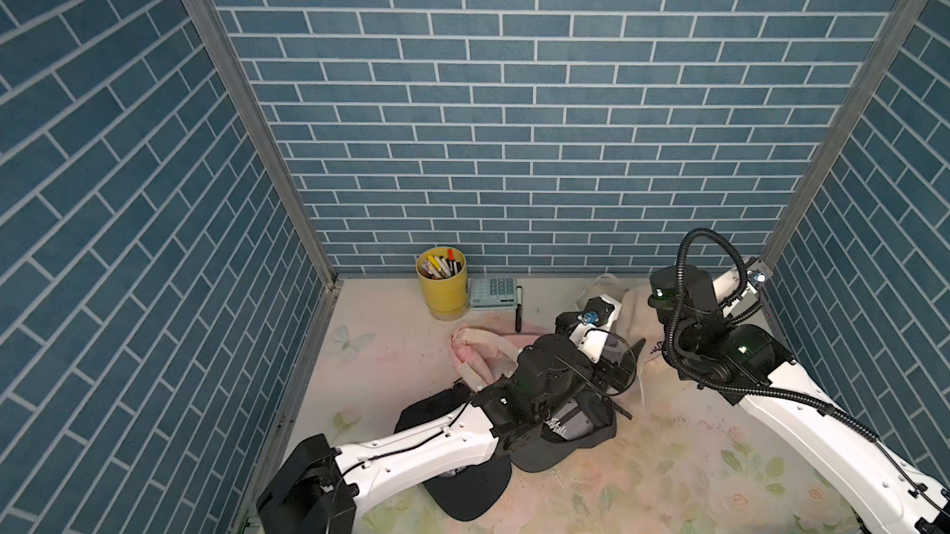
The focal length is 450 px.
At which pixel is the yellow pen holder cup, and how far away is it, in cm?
(442, 270), 109.7 cm
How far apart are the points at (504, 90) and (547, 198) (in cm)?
26.7
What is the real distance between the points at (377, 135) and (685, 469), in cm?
94.2
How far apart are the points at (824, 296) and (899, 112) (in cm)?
37.8
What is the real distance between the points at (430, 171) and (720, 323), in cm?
74.5
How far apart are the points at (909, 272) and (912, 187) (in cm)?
14.6
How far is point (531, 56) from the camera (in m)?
0.837
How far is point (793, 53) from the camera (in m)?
0.839
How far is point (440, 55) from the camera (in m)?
0.836
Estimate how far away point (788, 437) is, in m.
0.477
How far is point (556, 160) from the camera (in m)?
1.000
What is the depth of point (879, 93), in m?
0.864
